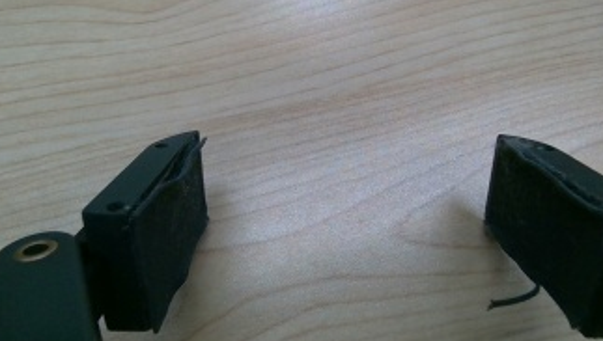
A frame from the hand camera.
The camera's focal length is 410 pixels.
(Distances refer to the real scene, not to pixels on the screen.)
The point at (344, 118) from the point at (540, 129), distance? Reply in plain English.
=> Somewhere around 5.9 cm.
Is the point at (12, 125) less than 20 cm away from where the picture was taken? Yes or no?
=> yes
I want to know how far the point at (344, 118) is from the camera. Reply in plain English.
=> Roughly 12.2 cm.
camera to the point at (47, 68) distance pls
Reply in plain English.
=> Its depth is about 13.0 cm.
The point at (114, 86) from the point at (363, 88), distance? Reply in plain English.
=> They're about 7.8 cm apart.
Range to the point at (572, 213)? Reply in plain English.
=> 6.8 cm.
